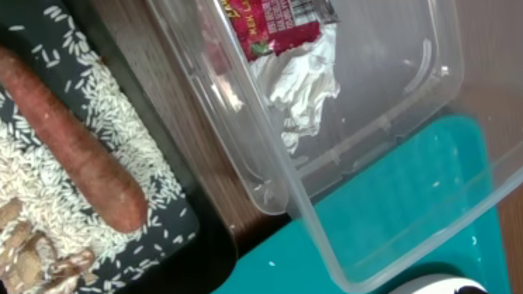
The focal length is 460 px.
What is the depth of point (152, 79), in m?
0.264
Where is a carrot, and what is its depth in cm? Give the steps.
Position in the image: (108, 187)
Endpoints: (48, 146), (78, 120)
Apparent size = √((78 - 48)² + (146 - 120)²) = 40 px
Real size ≈ 2.0 cm
Distance = focal length · real size / apparent size = 460 · 2.0 / 40 = 23.0 cm
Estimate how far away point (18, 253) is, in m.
0.256
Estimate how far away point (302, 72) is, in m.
0.248
